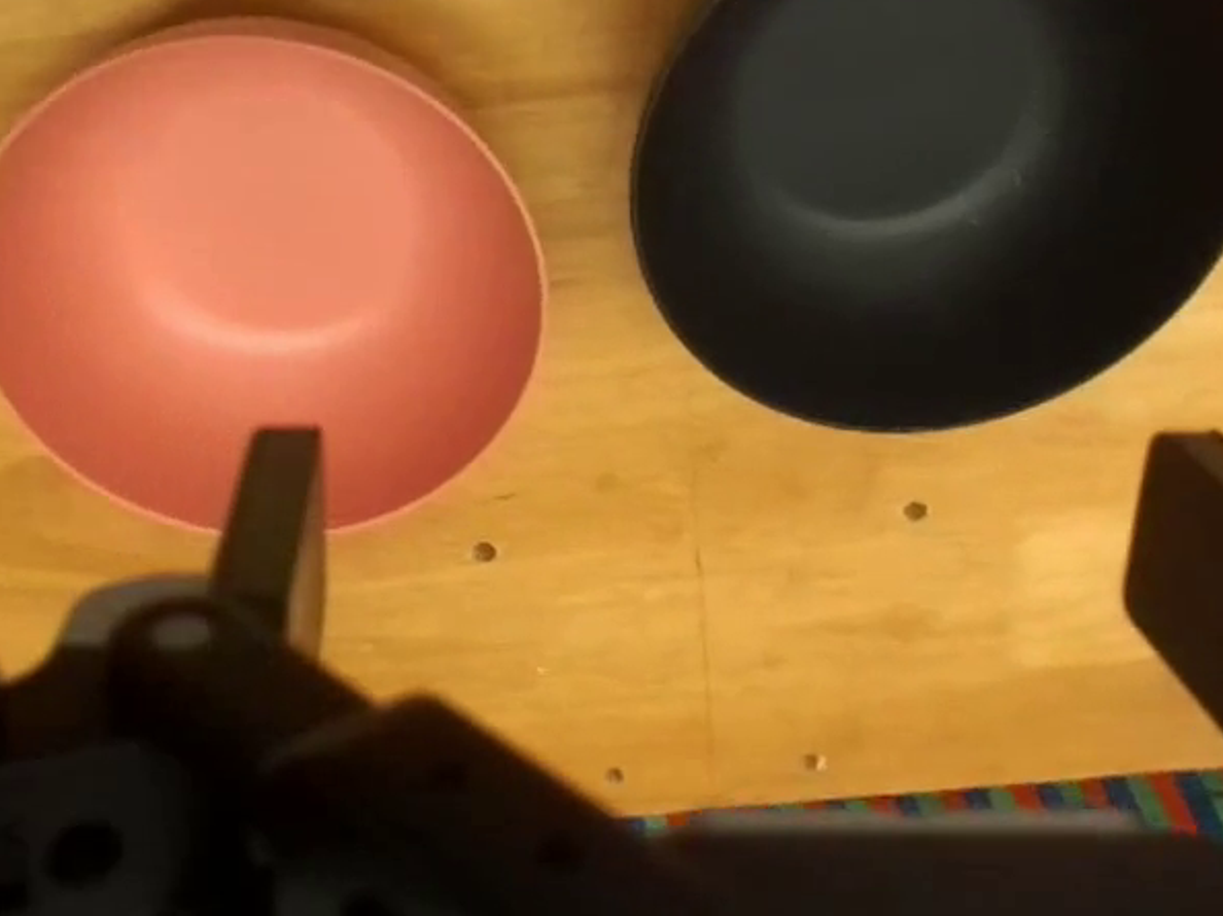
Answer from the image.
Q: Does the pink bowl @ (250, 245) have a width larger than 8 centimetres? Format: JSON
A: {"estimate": true}
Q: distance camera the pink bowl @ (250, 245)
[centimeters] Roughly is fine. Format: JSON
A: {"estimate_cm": 50}
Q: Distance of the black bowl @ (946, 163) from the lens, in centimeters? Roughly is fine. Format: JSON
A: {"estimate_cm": 48}
